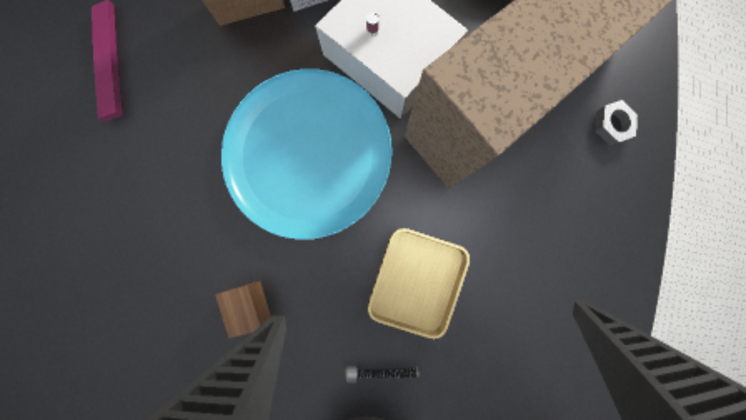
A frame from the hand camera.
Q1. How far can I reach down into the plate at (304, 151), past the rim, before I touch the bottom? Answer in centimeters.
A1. 1.3

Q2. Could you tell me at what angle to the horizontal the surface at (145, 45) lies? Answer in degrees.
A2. 0

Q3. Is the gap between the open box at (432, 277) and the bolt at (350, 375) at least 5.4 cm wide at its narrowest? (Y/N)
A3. N

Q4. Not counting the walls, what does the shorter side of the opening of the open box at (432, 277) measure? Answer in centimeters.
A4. 6.8

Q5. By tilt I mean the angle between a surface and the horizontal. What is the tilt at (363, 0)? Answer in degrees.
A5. 0

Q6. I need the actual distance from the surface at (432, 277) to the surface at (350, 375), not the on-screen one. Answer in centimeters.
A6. 11.7

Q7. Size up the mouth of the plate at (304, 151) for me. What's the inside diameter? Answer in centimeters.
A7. 15.6

